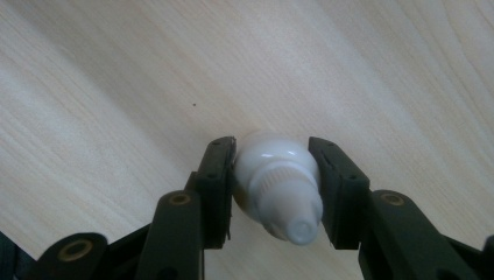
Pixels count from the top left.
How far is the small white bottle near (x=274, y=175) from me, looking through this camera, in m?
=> ~0.077 meters
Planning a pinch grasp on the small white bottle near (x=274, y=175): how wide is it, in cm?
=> ~2.7 centimeters
